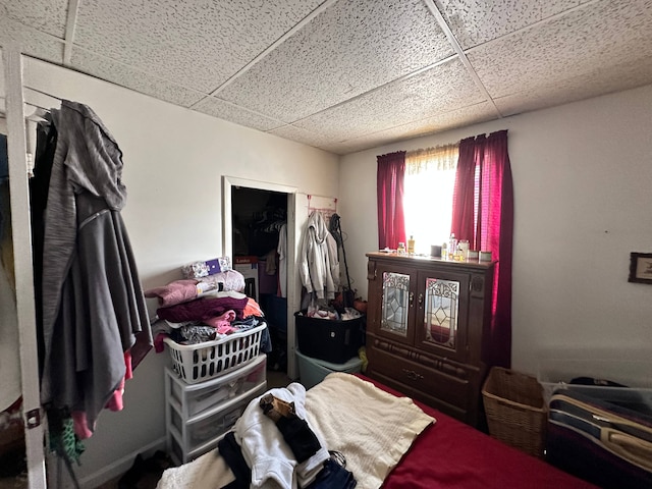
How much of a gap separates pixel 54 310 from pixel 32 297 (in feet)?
0.32

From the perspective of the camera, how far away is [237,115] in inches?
73.8

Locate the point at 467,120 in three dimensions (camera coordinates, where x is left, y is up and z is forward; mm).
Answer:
(-1079, 946, 1945)

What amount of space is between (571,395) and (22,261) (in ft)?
7.31

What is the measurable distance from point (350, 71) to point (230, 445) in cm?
181

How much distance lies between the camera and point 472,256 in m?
1.88

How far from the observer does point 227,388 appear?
171 centimetres

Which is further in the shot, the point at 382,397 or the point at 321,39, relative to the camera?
the point at 382,397

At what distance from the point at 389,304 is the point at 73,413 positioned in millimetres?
1845

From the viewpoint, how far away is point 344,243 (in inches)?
115

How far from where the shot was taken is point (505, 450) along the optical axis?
1.09 metres

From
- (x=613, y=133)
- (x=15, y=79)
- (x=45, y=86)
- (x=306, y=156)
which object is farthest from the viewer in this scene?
(x=306, y=156)

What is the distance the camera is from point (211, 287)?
1.70 metres

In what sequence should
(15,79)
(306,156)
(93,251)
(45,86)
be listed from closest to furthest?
(15,79) → (93,251) → (45,86) → (306,156)

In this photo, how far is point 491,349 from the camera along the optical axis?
1.88m

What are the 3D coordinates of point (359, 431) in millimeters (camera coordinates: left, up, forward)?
(-152, -858, 1168)

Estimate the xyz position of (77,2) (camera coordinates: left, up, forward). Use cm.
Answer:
(90, 87, 92)

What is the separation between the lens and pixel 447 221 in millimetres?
2178

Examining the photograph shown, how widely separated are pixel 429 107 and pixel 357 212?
1.28 meters

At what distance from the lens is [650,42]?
1.08 metres

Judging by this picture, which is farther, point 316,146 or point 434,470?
point 316,146

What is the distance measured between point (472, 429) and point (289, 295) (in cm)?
177

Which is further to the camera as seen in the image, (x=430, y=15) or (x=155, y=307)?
(x=155, y=307)
